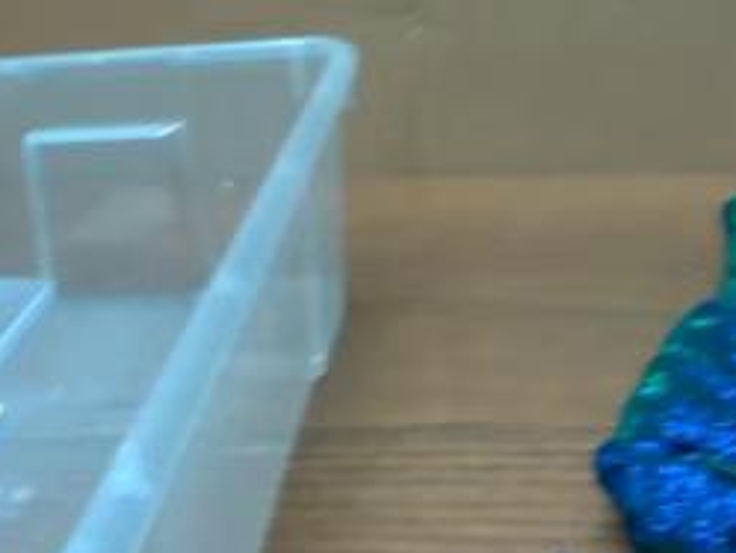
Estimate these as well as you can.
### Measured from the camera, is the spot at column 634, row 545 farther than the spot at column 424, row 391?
no

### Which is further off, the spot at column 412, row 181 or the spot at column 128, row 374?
the spot at column 412, row 181

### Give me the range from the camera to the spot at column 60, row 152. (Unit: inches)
19.6 inches

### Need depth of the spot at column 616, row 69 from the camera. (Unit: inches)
23.5 inches

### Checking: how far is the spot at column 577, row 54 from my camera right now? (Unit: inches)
23.5 inches

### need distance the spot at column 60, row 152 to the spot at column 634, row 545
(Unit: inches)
13.4 inches

